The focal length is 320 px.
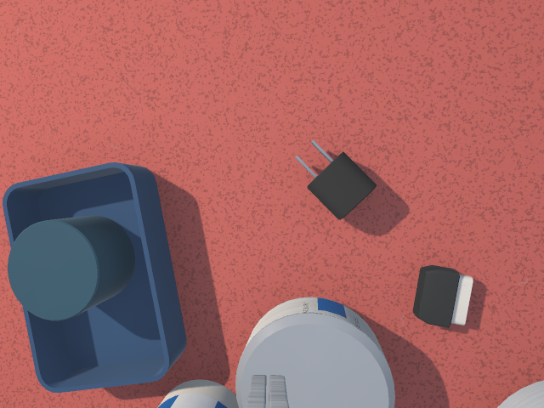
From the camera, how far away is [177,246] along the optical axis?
8.38 inches

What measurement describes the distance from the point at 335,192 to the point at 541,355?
153 mm

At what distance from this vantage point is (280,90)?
20.0cm

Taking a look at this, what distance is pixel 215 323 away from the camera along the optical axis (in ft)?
0.693

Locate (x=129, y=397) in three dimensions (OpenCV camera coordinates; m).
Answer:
(-0.097, 0.132, 0.221)

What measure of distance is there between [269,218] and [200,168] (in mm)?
55

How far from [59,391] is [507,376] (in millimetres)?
269

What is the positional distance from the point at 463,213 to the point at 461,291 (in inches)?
1.74

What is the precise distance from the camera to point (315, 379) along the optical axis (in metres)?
0.169

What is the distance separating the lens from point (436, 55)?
0.188 m

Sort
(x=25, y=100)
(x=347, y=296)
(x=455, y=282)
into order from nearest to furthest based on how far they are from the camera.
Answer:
(x=455, y=282)
(x=347, y=296)
(x=25, y=100)

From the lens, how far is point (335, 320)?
0.169 meters

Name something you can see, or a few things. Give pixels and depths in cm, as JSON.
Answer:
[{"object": "plug", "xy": [339, 184], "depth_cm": 17.7}, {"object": "tray", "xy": [128, 316], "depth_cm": 21.6}, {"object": "cylinder", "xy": [70, 265], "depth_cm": 17.9}, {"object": "can", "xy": [317, 357], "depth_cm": 16.8}]

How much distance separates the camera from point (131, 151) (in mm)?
214

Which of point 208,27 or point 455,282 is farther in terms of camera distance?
point 208,27

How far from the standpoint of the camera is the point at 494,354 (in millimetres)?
190

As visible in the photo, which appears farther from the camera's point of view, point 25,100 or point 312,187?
point 25,100

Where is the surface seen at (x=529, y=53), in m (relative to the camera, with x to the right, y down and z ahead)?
(0.144, -0.084, 0.182)
